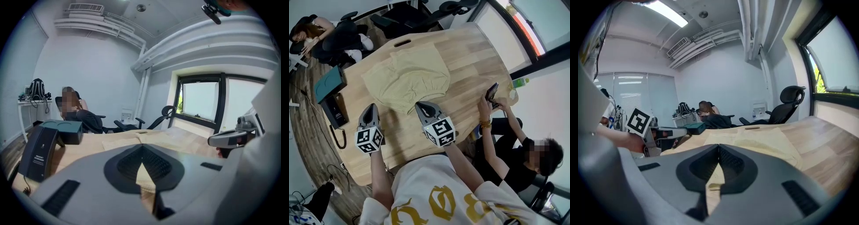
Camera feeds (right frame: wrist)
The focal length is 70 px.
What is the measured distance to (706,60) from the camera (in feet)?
6.270

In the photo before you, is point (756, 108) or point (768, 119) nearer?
point (768, 119)

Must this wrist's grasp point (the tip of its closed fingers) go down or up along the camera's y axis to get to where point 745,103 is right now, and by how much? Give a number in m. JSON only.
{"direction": "up", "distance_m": 0.282}

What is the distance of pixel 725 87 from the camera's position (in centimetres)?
187.8

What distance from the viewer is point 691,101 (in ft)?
7.666

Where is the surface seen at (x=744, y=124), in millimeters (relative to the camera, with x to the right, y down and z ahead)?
(352, 177, 860)

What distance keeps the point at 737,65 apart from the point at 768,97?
1251 millimetres

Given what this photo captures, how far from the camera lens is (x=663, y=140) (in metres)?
0.169

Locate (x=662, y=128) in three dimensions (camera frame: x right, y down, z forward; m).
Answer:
(-0.167, 0.049, 0.159)

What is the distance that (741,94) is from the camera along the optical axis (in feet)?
5.796

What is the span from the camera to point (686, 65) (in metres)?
2.202

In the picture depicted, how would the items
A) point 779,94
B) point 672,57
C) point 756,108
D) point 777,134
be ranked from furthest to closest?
point 672,57, point 756,108, point 779,94, point 777,134

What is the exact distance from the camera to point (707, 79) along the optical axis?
201.0 cm

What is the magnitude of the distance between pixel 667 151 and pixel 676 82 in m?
2.892

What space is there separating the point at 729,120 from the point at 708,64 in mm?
1956

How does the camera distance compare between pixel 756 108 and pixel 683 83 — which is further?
pixel 683 83

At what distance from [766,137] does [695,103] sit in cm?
232.5

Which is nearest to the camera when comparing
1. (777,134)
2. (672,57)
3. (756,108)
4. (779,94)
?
(777,134)

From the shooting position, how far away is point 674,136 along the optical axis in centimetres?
18.1

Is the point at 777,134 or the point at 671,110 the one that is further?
the point at 671,110

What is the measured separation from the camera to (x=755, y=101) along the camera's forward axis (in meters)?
1.674

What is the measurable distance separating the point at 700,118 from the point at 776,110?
1121 millimetres

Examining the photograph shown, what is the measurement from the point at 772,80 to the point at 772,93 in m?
0.314

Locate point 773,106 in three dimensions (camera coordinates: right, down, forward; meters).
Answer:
(1.203, -0.102, 1.224)

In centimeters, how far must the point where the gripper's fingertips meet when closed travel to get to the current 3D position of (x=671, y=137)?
15.9

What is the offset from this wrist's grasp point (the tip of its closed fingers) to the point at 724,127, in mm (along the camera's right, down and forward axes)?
(93, 193, 888)

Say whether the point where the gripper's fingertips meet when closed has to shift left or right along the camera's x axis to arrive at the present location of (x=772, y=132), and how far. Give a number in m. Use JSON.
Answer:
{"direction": "right", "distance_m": 0.353}
